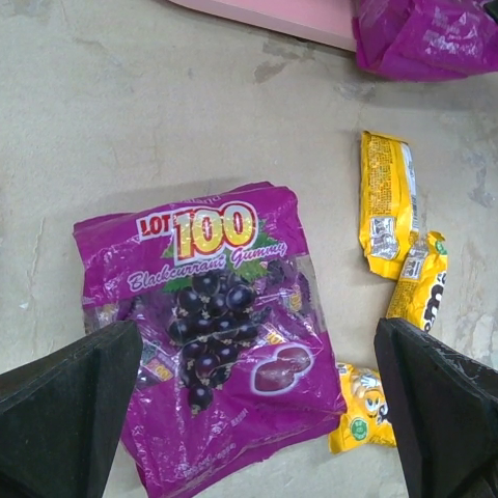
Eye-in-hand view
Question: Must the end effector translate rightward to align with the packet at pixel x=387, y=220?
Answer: Yes.

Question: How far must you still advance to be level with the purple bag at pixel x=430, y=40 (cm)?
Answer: Roughly 24.4 cm.

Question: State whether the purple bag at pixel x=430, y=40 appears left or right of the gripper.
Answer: Right.

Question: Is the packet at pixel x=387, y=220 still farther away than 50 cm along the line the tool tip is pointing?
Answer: No.

